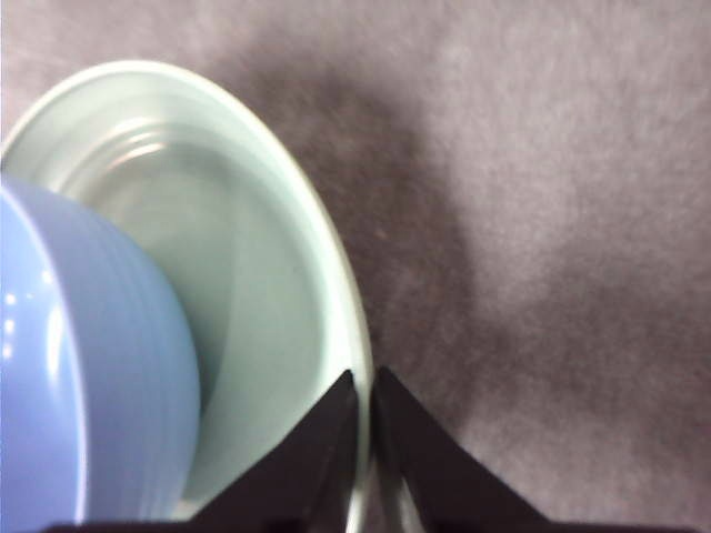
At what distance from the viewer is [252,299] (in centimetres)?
14.5

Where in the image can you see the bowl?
(78, 379)

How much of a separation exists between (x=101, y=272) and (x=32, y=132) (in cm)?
8.4

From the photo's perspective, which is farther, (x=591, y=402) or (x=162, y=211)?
(x=162, y=211)

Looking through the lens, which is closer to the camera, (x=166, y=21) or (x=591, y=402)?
(x=591, y=402)

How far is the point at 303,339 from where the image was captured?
0.452 feet

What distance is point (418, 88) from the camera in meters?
0.157

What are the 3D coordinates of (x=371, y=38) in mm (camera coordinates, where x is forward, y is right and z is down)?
(168, 2, -76)

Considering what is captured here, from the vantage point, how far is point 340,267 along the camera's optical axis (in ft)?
0.396

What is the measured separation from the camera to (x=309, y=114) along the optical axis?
0.176 meters

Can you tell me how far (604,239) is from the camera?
0.124 metres

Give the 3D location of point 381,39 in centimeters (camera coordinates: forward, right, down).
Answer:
(16.6, 0.6, -7.5)

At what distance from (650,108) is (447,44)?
0.062 m

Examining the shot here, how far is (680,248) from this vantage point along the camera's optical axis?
0.381 ft

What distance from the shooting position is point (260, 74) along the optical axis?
0.191 metres

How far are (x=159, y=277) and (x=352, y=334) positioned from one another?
0.201 feet

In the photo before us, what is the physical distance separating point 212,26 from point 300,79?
5.9cm

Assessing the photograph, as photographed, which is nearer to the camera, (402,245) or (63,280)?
(63,280)
